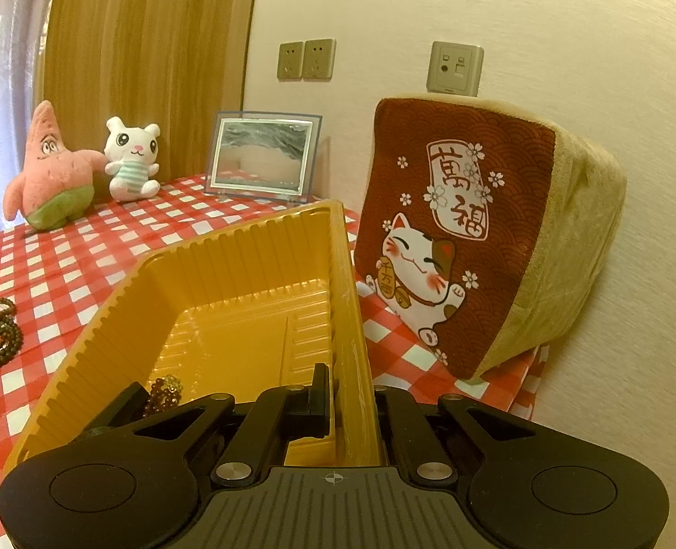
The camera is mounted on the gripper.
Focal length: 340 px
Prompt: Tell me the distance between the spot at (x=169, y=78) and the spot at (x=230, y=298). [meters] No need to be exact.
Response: 0.64 metres

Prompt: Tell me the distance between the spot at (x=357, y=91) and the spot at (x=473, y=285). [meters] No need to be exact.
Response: 0.46 metres

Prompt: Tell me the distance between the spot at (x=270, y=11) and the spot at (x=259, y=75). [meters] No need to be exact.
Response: 0.18 metres

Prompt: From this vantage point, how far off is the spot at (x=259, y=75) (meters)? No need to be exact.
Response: 0.73 metres

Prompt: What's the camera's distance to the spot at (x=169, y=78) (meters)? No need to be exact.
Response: 0.62 metres

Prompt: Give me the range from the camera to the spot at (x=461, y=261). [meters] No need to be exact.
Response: 0.28 metres

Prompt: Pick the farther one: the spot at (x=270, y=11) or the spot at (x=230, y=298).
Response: the spot at (x=270, y=11)

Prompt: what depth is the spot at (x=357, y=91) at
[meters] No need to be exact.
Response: 0.57 metres

